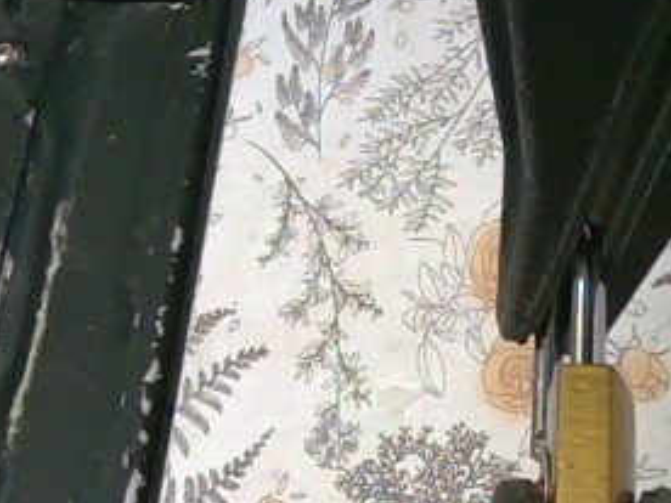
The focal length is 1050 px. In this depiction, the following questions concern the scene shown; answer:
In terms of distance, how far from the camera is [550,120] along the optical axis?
12.3 centimetres

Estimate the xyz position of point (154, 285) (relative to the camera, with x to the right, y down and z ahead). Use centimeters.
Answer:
(-6.0, 1.3, 39.0)

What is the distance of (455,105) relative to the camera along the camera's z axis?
1.305 feet

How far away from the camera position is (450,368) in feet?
1.150

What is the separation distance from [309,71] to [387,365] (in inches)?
4.89

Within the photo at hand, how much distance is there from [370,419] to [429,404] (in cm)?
2.0

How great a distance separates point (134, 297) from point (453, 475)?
0.424 ft

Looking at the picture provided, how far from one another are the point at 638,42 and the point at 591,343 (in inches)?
1.96

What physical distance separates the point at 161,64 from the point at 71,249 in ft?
0.263

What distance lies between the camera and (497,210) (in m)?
0.374

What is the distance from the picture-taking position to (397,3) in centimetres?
42.5

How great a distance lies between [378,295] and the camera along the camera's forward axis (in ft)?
1.211

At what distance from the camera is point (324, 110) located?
40.9 cm

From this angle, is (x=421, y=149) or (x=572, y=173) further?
(x=421, y=149)

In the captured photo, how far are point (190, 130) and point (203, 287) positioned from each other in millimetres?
65

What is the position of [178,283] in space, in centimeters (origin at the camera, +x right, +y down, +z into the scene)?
(-5.2, 1.2, 39.0)

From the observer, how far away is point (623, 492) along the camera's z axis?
0.423 feet

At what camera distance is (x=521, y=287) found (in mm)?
151

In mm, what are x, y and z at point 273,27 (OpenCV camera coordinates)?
(-21, -84, 432)
